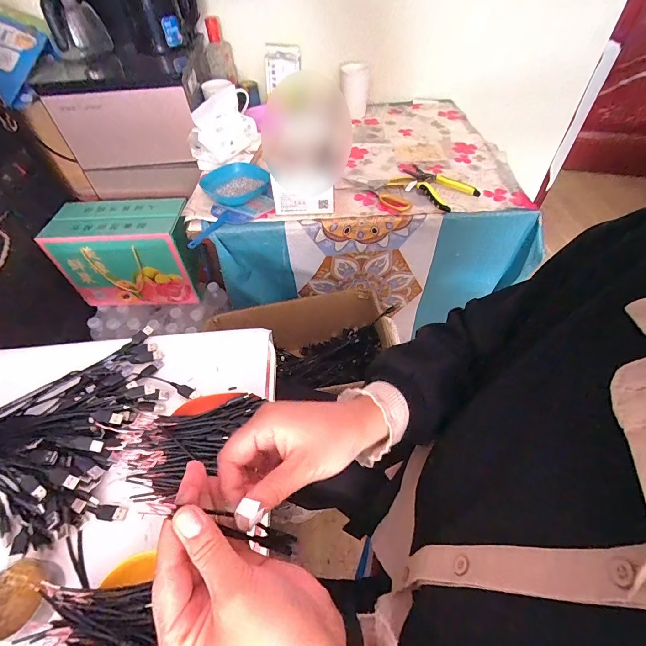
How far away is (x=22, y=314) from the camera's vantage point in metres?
0.762

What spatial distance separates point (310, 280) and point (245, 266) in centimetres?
15.2

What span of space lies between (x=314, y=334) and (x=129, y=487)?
24.55 inches

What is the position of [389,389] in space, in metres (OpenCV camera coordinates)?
(0.059, 0.059, 0.311)

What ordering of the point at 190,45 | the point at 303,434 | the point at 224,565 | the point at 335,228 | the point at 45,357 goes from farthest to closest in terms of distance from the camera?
the point at 190,45 > the point at 335,228 > the point at 45,357 > the point at 303,434 > the point at 224,565

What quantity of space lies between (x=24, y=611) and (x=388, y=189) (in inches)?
32.13

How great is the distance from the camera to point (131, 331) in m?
0.927

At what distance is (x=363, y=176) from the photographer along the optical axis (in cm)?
79.7

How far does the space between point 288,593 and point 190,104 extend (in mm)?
901

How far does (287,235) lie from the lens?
0.713 metres

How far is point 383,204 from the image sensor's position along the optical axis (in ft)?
2.355

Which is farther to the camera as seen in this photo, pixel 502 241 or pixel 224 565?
pixel 502 241

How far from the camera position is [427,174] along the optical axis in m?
0.762

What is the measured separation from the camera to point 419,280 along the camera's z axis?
0.837 metres

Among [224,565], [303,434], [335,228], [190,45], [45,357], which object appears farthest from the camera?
[190,45]

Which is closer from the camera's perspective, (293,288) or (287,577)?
(287,577)

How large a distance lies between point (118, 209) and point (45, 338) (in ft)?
1.155

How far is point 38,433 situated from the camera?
424 millimetres

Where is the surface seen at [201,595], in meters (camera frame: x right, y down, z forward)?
(-0.071, 0.158, 0.202)

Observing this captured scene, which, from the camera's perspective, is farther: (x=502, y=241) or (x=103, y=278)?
(x=103, y=278)

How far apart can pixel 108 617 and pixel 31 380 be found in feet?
1.188

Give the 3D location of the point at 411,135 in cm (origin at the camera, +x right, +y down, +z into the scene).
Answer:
(23.2, -49.0, 90.6)

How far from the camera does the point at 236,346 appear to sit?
1.757ft
